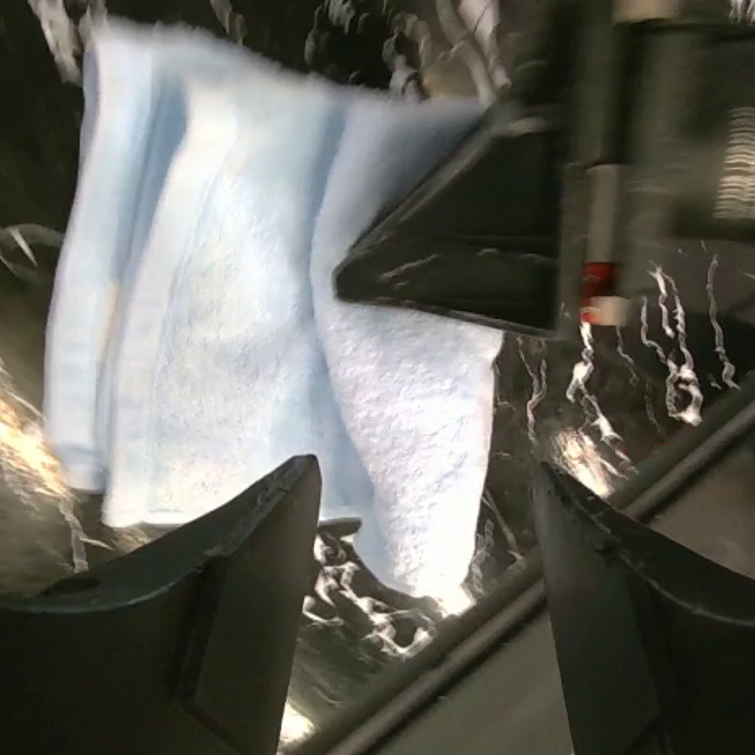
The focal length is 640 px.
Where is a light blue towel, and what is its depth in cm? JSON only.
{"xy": [209, 358], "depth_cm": 23.3}
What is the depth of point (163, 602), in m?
0.066
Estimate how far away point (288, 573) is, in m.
0.118
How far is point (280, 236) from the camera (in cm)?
23.3
